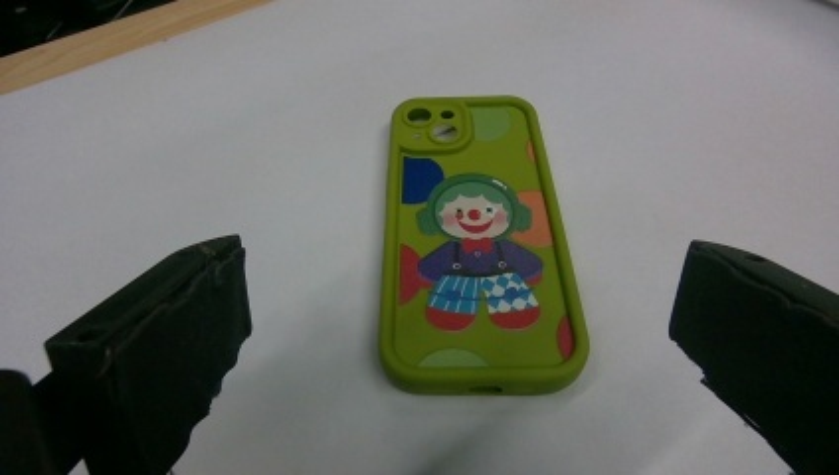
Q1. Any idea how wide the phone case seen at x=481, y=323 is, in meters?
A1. Approximately 0.074 m.

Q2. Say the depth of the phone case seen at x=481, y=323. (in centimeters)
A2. Looks like 15.8 cm.

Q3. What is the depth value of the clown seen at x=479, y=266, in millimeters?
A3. Roughly 172 mm.

